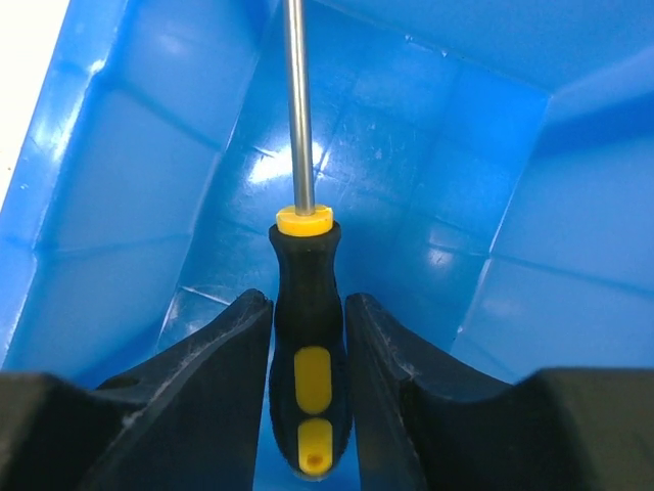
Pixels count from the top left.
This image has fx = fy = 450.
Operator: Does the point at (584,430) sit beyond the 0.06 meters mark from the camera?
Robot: No
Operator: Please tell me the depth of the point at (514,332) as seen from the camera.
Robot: 0.167 meters
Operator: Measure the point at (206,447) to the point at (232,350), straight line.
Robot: 0.026 meters
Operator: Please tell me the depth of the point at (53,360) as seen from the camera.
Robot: 0.108 meters
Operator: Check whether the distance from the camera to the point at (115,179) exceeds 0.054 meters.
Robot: Yes
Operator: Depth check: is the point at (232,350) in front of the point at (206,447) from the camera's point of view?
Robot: No
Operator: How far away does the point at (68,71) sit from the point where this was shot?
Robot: 0.085 meters
